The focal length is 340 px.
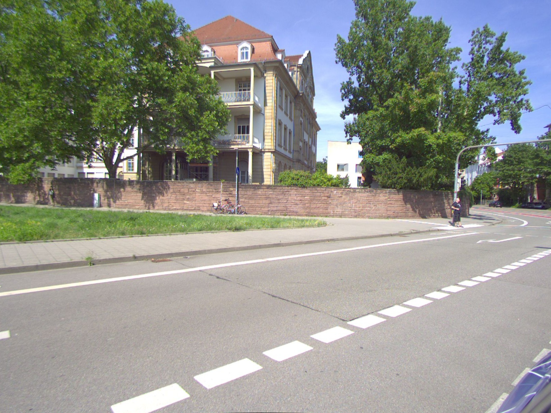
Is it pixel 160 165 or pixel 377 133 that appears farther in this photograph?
pixel 160 165

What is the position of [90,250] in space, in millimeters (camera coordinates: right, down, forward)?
(-4772, 1080, 8698)

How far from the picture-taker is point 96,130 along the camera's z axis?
25.5 meters

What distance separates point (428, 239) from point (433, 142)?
13.2 meters

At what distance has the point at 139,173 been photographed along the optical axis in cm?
3817

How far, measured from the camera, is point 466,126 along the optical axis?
94.2 feet

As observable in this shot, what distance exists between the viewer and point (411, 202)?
28280 millimetres

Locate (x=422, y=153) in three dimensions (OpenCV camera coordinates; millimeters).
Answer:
(11634, -4060, 27407)

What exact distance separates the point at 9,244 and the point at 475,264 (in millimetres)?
11985

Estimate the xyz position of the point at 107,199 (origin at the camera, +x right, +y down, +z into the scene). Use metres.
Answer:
(-13.66, -0.57, 27.45)

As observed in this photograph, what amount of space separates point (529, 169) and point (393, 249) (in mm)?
81172

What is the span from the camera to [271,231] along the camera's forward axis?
1420 centimetres

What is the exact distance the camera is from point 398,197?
27.6 meters

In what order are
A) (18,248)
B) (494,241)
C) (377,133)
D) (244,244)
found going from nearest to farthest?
(18,248)
(244,244)
(494,241)
(377,133)

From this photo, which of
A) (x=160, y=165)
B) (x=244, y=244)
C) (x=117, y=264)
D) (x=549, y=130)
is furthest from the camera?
(x=549, y=130)

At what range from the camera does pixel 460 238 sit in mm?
15281

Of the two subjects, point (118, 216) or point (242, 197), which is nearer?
point (118, 216)

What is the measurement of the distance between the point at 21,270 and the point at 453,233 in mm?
18053

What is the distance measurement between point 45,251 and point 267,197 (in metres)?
17.8

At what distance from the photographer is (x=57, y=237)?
388 inches

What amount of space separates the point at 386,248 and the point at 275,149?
2714cm

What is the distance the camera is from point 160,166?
40.7m

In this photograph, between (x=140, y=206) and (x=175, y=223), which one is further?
(x=140, y=206)
